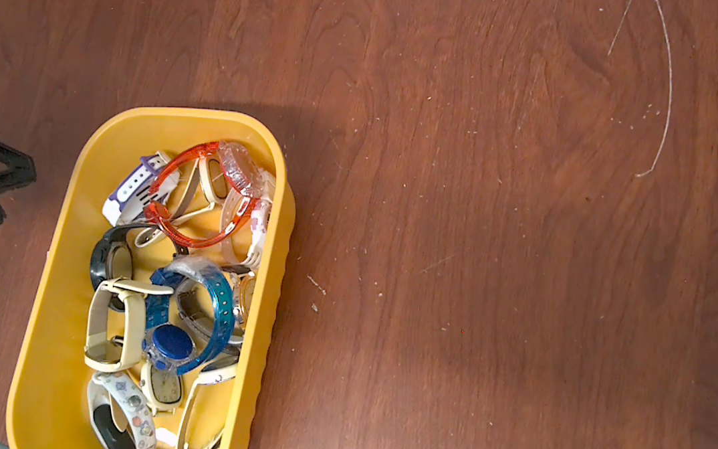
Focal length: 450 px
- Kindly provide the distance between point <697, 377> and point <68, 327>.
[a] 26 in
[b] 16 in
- [b] 16 in
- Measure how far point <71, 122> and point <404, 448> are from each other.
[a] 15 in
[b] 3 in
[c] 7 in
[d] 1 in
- [a] 15 in
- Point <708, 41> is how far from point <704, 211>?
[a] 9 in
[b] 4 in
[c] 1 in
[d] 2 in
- [b] 4 in
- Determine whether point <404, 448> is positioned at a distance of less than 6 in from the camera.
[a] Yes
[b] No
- [b] No
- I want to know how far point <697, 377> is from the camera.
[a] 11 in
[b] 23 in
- [a] 11 in
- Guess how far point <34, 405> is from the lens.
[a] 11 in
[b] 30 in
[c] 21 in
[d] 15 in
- [a] 11 in
